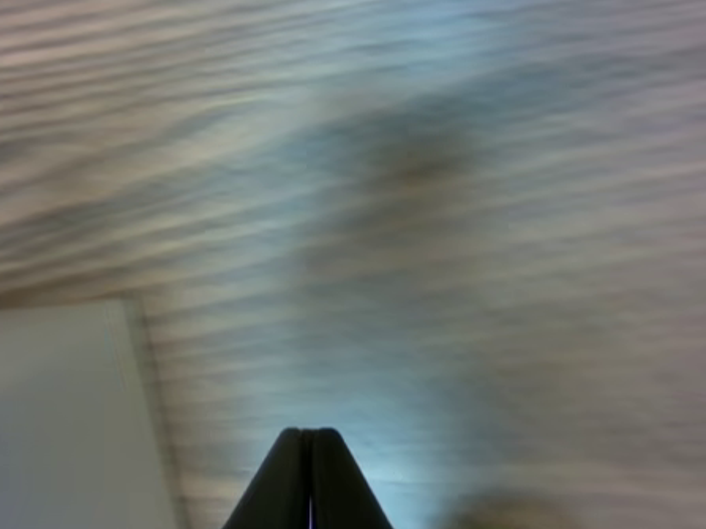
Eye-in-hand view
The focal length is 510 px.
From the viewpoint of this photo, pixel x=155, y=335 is 16.4 cm away.
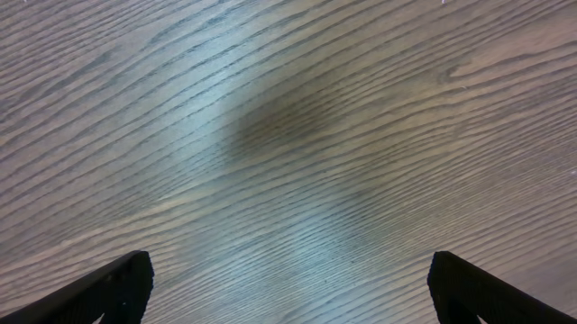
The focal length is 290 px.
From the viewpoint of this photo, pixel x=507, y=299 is 6.3 cm away.
